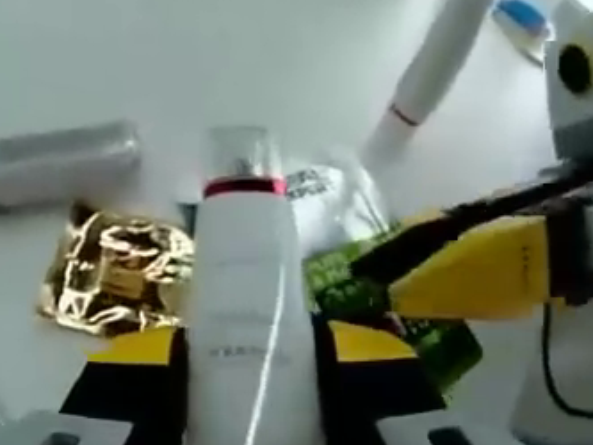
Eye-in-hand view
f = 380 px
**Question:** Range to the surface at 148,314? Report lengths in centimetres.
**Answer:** From where the picture was taken, the surface at 148,314 is about 15.2 cm away.

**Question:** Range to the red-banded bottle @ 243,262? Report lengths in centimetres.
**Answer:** From where the picture was taken, the red-banded bottle @ 243,262 is about 11.9 cm away.

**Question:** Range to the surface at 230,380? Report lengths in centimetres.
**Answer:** From where the picture was taken, the surface at 230,380 is about 9.3 cm away.

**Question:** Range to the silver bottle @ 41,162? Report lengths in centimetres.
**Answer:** From where the picture was taken, the silver bottle @ 41,162 is about 14.1 cm away.

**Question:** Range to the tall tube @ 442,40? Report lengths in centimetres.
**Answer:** From where the picture was taken, the tall tube @ 442,40 is about 18.9 cm away.

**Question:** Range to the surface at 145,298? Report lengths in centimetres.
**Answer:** From where the picture was taken, the surface at 145,298 is about 15.4 cm away.

